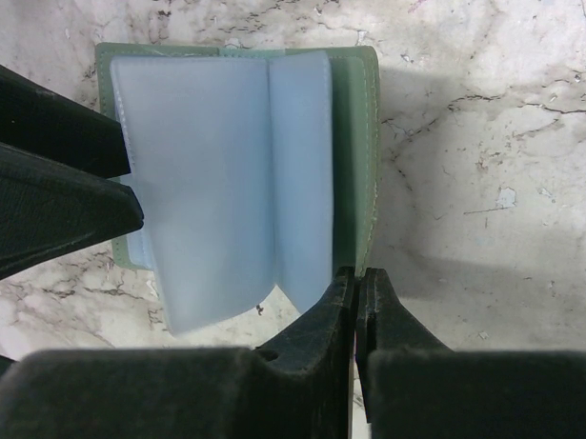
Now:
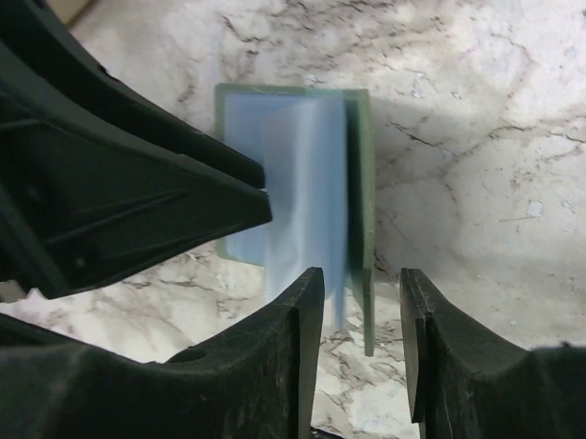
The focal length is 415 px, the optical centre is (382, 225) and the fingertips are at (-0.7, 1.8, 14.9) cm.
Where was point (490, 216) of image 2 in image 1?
[452, 208]
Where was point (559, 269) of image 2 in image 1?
[537, 271]
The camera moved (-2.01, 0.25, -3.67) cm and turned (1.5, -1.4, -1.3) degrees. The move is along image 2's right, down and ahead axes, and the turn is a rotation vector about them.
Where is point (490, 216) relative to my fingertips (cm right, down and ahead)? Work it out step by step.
In image 1: (452, 208)
Lens distortion: small
Corrected for the turn = (452, 208) rotated by (-1.5, 1.4, 1.3) degrees = (463, 221)
Shift in x = 463 - 490 = -27 px
Pixels from centre = 463 - 382 = 81 px
Depth = (focal length * move right - pixels from centre * move ahead) / shift = (415 * (-2.01) - 81 * (-3.67)) / (-27) = (-834.15 - (-297.27)) / (-27) = -536.88 / (-27) = 19.9 cm
Right of the camera = (x - centre x) * depth / focal length = (490 - 382) * 19.9 / 415 = 5.2 cm
Down from the camera = (y - centre y) * depth / focal length = (216 - 225) * 19.9 / 415 = -0.4 cm
Offset = (right, down, depth) - fingertips = (5.2, -0.4, 19.9) - (-0.7, 1.8, 14.9) = (5.9, -2.2, 5.0) cm
Between the fingers? no
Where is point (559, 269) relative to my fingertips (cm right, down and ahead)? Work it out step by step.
In image 1: (537, 271)
Lens distortion: small
Corrected for the turn = (537, 271) rotated by (-1.5, 1.4, 1.3) degrees = (548, 286)
Shift in y = 286 - 269 = 17 px
Pixels from centre = 286 - 225 = 61 px
Depth = (focal length * move down - pixels from centre * move ahead) / shift = (415 * 0.25 - 61 * (-3.67)) / 17 = (103.75 - (-223.87)) / 17 = 327.62 / 17 = 19.3 cm
Right of the camera = (x - centre x) * depth / focal length = (559 - 382) * 19.3 / 415 = 8.2 cm
Down from the camera = (y - centre y) * depth / focal length = (269 - 225) * 19.3 / 415 = 2.0 cm
Offset = (right, down, depth) - fingertips = (8.2, 2.0, 19.3) - (-0.7, 1.8, 14.9) = (8.9, 0.2, 4.4) cm
Between the fingers? no
